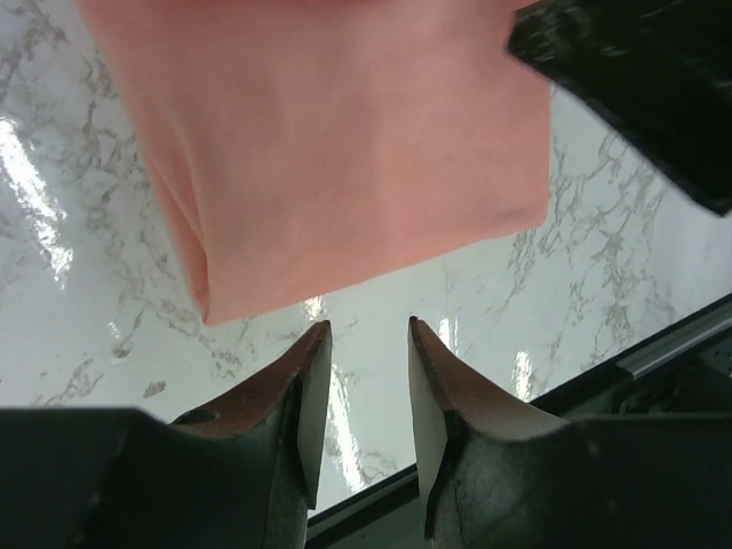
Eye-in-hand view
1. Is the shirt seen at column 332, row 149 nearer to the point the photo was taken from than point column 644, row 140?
no
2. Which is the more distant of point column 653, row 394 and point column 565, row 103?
point column 653, row 394
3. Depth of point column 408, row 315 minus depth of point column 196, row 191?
3.4 inches
